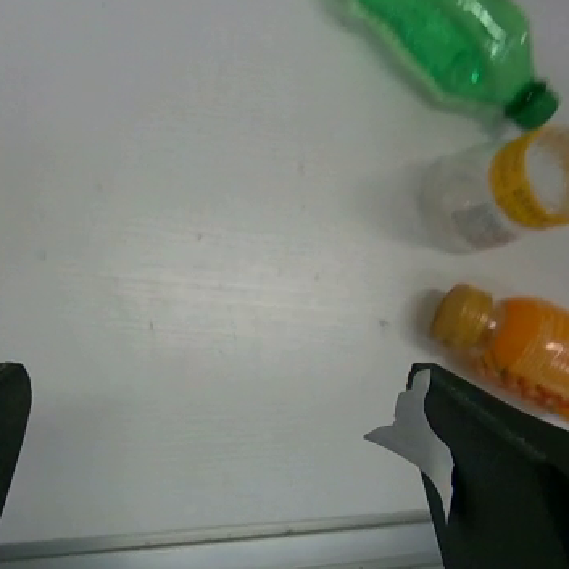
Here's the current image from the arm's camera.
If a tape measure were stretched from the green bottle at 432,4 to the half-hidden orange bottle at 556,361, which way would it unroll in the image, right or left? right
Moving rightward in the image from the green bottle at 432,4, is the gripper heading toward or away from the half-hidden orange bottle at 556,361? toward
